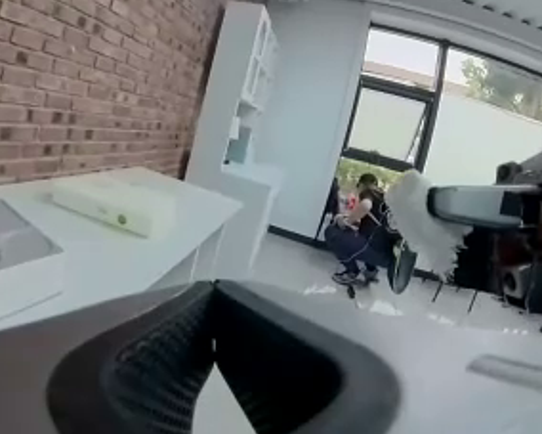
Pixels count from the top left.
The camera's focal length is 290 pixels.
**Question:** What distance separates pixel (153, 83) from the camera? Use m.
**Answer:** 1.265 meters

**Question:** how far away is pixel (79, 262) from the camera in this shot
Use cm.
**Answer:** 54.1 centimeters

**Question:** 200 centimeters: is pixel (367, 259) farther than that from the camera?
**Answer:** yep

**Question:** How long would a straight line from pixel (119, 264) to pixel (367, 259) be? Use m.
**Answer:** 2.244 meters

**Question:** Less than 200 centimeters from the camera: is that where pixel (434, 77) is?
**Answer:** nope

